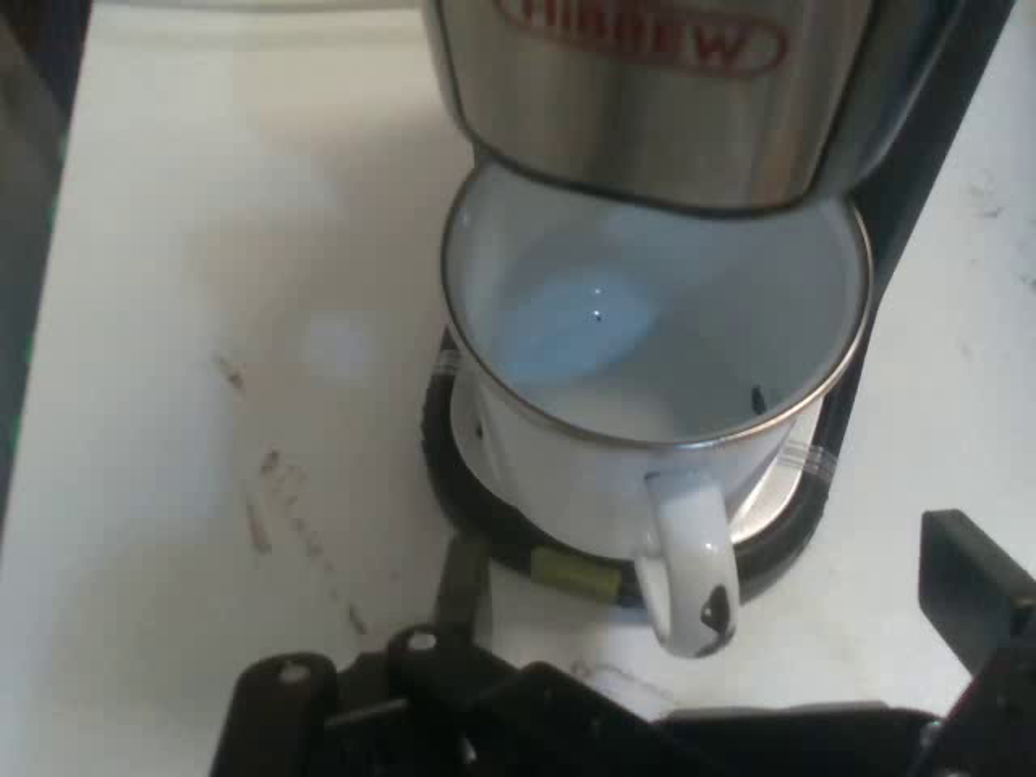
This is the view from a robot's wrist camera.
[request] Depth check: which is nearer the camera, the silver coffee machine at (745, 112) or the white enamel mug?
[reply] The silver coffee machine is the nearer one.
